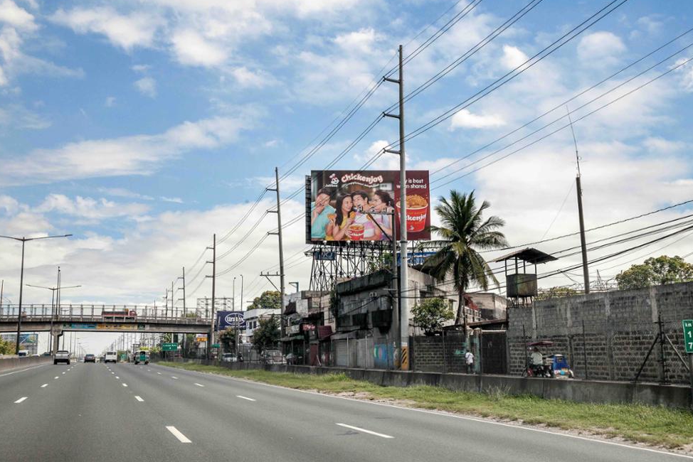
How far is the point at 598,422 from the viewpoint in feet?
50.1

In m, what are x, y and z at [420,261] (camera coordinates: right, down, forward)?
(8.08, 3.37, 71.76)

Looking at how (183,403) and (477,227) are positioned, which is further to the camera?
(477,227)

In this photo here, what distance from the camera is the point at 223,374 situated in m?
48.6

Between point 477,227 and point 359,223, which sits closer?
point 477,227

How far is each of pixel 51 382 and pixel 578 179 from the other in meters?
39.6

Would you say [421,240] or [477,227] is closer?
[477,227]

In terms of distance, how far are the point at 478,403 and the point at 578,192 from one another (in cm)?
3531

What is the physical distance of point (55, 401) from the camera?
1992 cm

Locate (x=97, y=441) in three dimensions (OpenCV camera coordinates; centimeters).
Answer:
(-433, 367, 1147)

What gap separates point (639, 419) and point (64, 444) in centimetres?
1213

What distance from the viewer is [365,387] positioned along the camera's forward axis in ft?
97.5

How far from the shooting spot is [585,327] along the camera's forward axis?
2850 centimetres

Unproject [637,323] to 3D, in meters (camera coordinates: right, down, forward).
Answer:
(11.36, 3.59, 25.75)

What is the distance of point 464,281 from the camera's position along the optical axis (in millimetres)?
47821

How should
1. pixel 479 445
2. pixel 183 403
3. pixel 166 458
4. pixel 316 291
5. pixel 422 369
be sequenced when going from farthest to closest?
pixel 316 291, pixel 422 369, pixel 183 403, pixel 479 445, pixel 166 458

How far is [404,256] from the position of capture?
1259 inches

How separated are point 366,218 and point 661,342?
146 ft

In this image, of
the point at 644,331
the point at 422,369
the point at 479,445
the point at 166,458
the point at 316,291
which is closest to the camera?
the point at 166,458

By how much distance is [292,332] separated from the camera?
75768 millimetres

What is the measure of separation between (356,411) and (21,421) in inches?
334

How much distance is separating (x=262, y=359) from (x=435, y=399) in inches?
1695

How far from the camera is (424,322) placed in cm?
4837
